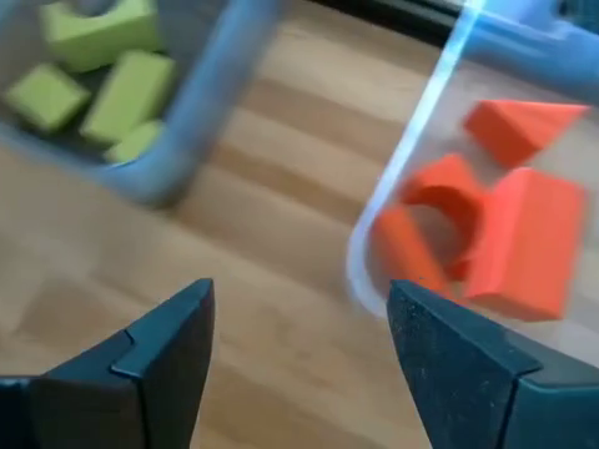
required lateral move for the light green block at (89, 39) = left
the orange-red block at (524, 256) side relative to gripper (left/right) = right
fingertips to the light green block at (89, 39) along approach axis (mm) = 165
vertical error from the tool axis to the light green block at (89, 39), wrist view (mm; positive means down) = -76
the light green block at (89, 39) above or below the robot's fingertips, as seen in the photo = above
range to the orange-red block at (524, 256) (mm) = 167
